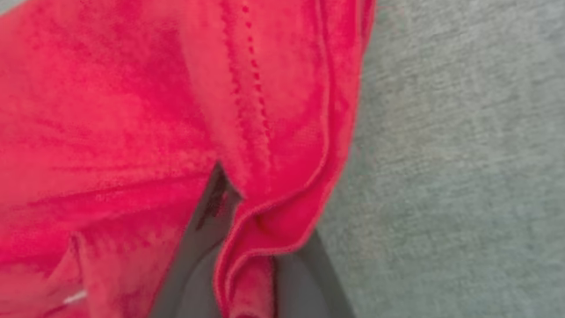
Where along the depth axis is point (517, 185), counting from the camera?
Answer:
Close to 4.0 inches.
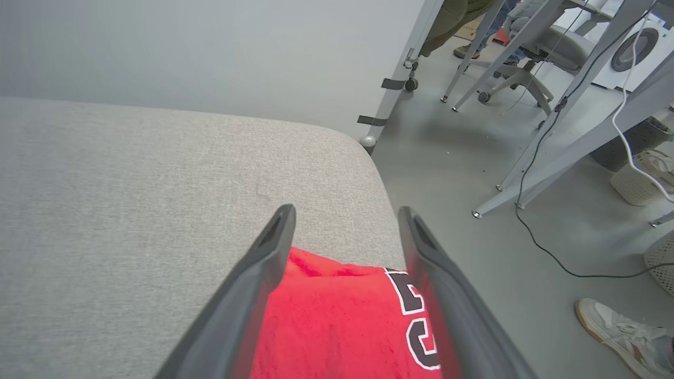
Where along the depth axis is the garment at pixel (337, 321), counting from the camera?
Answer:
Close to 8.2 inches.
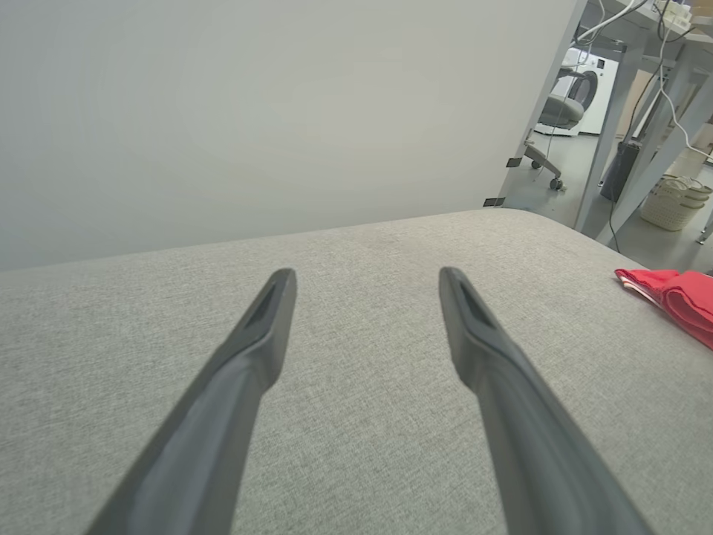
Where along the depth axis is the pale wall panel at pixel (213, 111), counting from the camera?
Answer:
Close to 17.9 inches.
